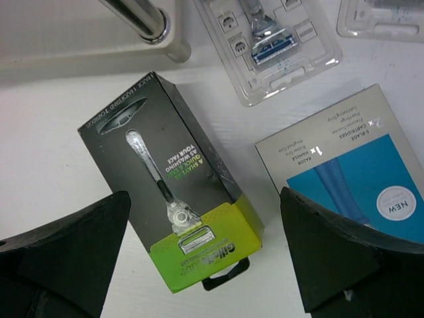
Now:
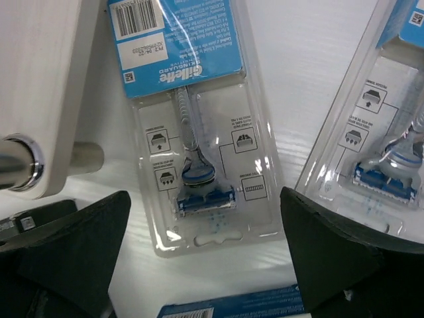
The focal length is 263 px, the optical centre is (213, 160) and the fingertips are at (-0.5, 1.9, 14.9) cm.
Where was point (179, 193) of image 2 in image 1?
[252, 50]
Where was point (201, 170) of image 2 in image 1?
[265, 27]
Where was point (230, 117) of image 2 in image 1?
out of view
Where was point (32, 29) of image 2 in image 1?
out of view
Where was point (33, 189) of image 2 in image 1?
[163, 41]
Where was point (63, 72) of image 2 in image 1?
out of view
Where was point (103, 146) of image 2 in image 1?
[189, 42]
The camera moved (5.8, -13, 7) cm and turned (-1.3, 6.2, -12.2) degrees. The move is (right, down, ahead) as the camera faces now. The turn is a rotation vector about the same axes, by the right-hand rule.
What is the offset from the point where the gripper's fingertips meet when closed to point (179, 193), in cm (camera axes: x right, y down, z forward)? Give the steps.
Same point in image 1: (252, 50)
Lens distortion: small
Corrected for the turn = (252, 50) rotated by (1.3, -6.2, 12.2) degrees = (246, 52)
Parallax in y = 52 - 193 = -141 px
Pixels from centre = 52 - 160 = -108 px
Depth = (focal length * move down - pixels from centre * move ahead) / parallax = (263 * (-13) - (-108) * 7) / (-141) = (-3419 - (-756)) / (-141) = -2663 / (-141) = 18.9 cm
Right of the camera = (x - centre x) * depth / focal length = (179 - 213) * 18.9 / 263 = -2.4 cm
Down from the camera = (y - centre y) * depth / focal length = (193 - 160) * 18.9 / 263 = 2.4 cm
Offset = (right, down, depth) - fingertips = (-2.4, 2.4, 18.9) - (-0.5, 1.9, 14.9) = (-1.9, 0.5, 4.0) cm
Between the fingers? no
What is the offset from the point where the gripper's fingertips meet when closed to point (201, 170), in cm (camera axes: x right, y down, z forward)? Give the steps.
Same point in image 1: (265, 27)
Lens distortion: small
Corrected for the turn = (265, 27) rotated by (1.3, -6.2, 12.2) degrees = (264, 33)
Parallax in y = 33 - 170 = -137 px
Pixels from centre = 33 - 160 = -127 px
Depth = (focal length * move down - pixels from centre * move ahead) / parallax = (263 * (-13) - (-127) * 7) / (-137) = (-3419 - (-889)) / (-137) = -2530 / (-137) = 18.5 cm
Right of the camera = (x - centre x) * depth / focal length = (201 - 213) * 18.5 / 263 = -0.8 cm
Down from the camera = (y - centre y) * depth / focal length = (170 - 160) * 18.5 / 263 = 0.7 cm
Offset = (right, down, depth) - fingertips = (-0.8, 0.7, 18.5) - (-0.5, 1.9, 14.9) = (-0.3, -1.2, 3.6) cm
Between the fingers? no
